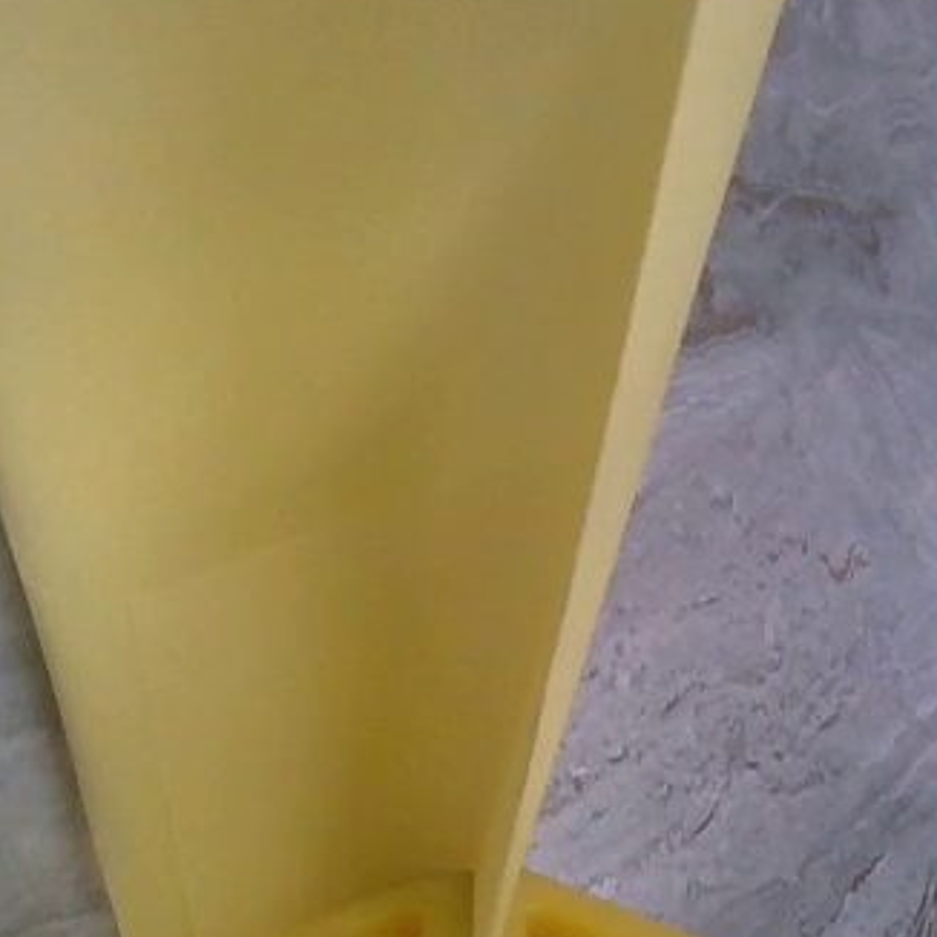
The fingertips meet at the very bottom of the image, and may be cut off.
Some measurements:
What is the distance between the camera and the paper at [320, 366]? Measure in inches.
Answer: Approximately 3.1 inches.
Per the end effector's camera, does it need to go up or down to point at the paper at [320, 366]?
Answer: Move up in the image.
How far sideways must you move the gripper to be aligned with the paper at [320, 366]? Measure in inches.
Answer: Approximately 0.4 inches to the left.
